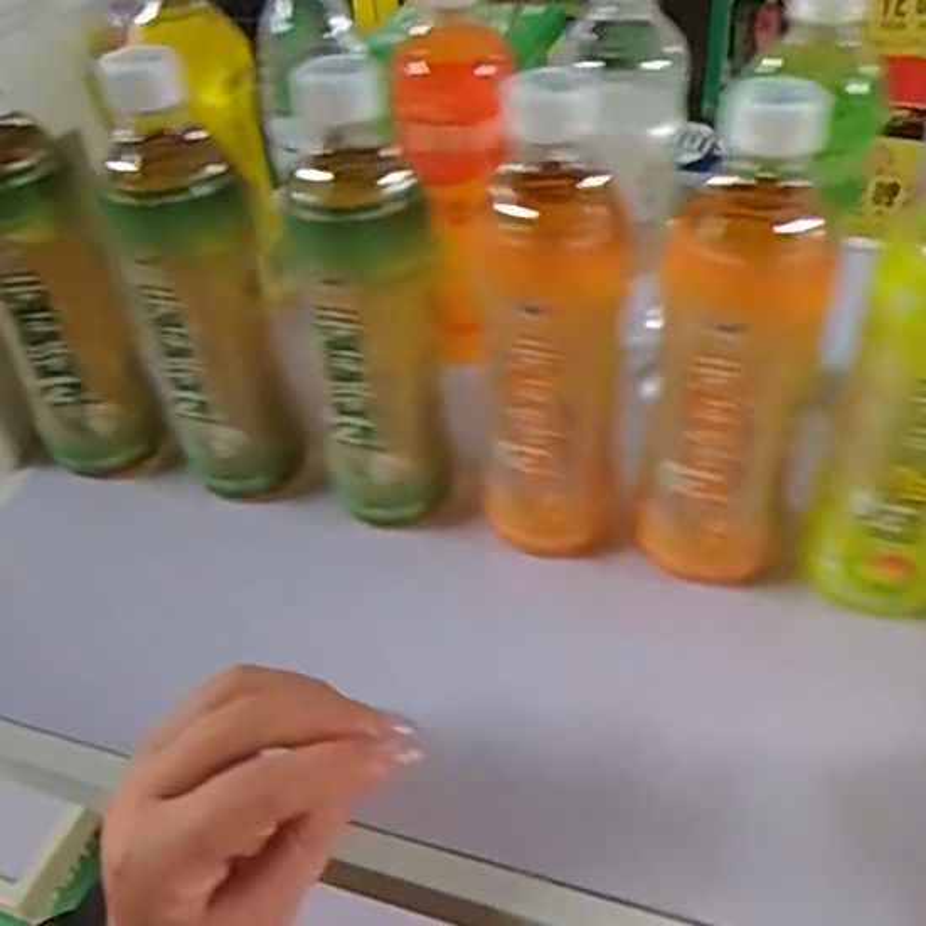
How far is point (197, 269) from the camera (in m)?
0.412
